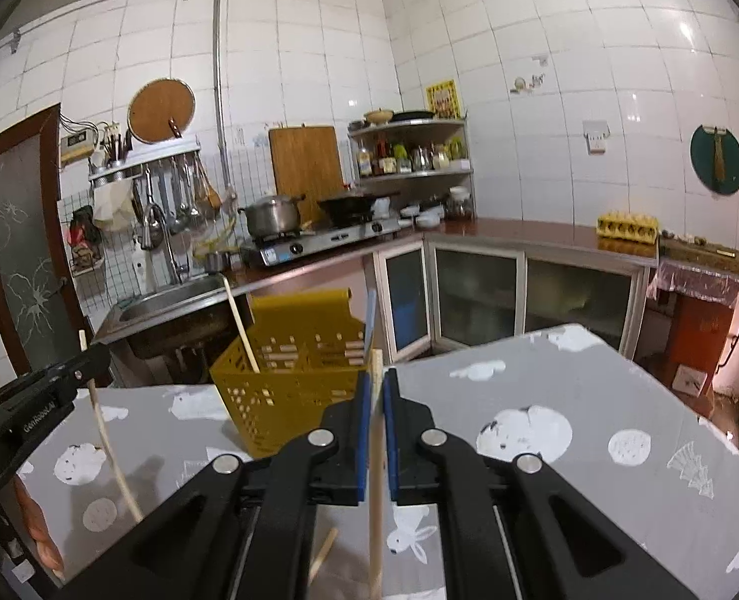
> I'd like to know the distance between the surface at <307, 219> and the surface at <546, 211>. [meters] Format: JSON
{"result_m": 1.36}
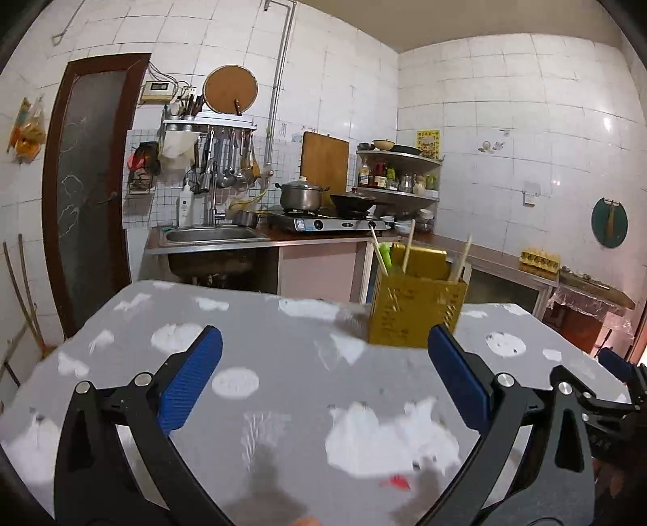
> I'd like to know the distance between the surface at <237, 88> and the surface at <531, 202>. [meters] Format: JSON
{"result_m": 2.18}
